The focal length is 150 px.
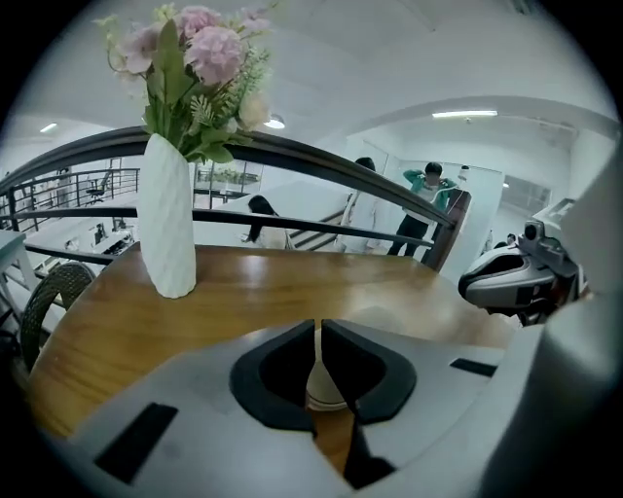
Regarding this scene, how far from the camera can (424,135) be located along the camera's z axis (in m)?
2.302

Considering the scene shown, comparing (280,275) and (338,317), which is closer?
(338,317)

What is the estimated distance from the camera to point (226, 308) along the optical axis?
179mm

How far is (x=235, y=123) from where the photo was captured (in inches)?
4.25

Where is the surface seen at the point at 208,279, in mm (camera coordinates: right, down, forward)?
(-179, 52, 215)

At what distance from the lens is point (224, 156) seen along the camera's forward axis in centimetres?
13.2

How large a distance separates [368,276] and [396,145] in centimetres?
396.3

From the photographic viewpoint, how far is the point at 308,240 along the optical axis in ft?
6.877

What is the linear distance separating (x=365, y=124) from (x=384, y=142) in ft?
4.151

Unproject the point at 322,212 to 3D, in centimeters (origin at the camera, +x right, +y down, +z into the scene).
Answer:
(10.4, -50.3, 201.3)

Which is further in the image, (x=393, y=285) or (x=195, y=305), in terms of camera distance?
(x=393, y=285)

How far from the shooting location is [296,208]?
188.8 cm

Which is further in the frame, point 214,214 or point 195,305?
point 214,214

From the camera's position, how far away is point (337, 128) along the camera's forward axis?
251.8 centimetres

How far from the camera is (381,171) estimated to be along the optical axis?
10.344 feet

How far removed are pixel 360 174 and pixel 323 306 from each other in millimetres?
419

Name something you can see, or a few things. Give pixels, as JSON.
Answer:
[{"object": "case", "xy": [329, 388]}]

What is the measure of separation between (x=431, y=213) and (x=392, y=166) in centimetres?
338.2
